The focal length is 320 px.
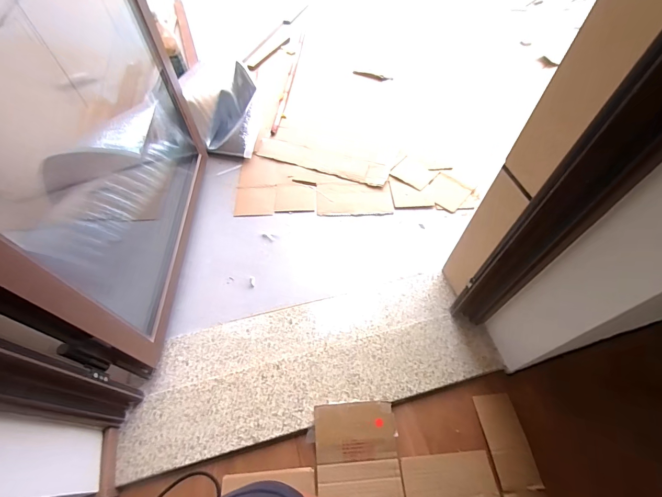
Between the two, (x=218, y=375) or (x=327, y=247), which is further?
(x=327, y=247)

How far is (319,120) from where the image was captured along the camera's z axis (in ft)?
4.732

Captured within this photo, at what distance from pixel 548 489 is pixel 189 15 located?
9.837 feet

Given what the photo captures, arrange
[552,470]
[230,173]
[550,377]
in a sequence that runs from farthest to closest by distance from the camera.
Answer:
[230,173] > [550,377] > [552,470]

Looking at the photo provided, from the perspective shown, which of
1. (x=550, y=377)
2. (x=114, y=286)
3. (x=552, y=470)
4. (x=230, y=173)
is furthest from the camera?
(x=230, y=173)

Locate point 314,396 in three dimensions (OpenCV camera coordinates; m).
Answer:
(-0.038, 0.341, 0.737)

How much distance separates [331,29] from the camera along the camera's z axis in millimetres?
2003

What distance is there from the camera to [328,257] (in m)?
1.010

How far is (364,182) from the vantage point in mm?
1195

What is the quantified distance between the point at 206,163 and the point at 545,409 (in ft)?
4.248

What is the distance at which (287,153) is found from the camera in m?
1.314

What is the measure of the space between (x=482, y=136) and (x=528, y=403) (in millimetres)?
1009

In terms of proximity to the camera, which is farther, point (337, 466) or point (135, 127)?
point (135, 127)

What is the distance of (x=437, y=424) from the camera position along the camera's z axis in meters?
0.740

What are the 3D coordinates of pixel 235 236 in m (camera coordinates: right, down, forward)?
(-0.315, -0.041, 1.055)

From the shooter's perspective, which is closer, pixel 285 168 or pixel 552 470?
pixel 552 470

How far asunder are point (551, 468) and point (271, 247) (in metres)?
0.880

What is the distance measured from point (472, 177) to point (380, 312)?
67.1cm

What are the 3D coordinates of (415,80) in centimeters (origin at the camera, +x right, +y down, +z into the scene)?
(42.1, -83.0, 158.3)

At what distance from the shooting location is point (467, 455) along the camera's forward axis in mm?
698

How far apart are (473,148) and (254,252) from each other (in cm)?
95.0

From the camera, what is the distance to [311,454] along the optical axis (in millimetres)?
688

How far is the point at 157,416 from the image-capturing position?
2.365 feet
